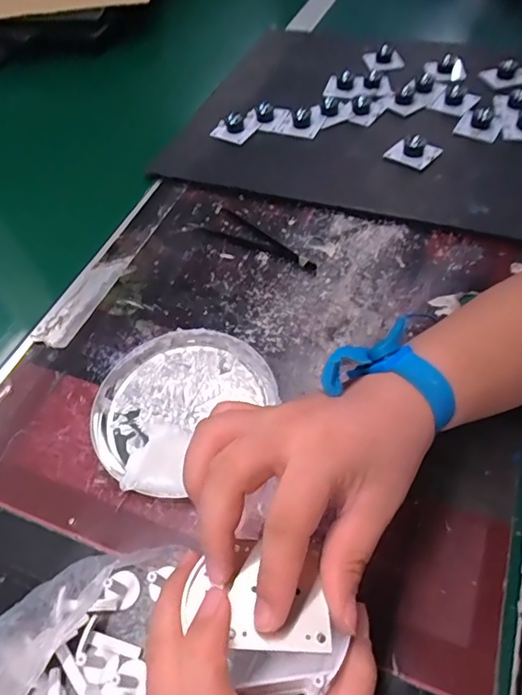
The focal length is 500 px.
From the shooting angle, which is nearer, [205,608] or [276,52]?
[205,608]

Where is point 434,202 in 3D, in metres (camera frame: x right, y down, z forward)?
(0.169, -0.141, 0.481)

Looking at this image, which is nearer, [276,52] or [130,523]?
[130,523]

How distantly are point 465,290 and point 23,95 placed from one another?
2.358 ft

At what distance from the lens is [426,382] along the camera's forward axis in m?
0.24

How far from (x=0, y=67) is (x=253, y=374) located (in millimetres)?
668

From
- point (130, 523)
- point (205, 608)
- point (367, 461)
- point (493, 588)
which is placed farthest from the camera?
point (130, 523)

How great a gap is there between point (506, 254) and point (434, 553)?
0.26 m

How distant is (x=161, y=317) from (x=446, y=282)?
236mm

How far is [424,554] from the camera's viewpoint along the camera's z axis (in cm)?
28.9

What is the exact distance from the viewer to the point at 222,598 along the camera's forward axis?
17.6cm

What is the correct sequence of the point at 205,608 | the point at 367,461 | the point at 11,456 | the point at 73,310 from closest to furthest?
the point at 205,608
the point at 367,461
the point at 11,456
the point at 73,310

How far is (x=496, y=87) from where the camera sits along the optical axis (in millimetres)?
590

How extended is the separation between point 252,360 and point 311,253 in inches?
5.06

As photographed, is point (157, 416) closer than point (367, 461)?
No

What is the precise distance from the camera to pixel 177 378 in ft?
1.23

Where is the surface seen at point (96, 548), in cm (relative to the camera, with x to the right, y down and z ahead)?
(-10.1, 12.3, 30.4)

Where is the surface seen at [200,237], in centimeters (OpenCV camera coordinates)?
(-5.7, -10.3, 46.5)

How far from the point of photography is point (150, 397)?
1.201 ft

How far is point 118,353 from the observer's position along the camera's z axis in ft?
1.29

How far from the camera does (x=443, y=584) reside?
0.917ft

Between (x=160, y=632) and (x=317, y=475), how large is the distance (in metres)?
0.09

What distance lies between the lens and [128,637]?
0.907 ft
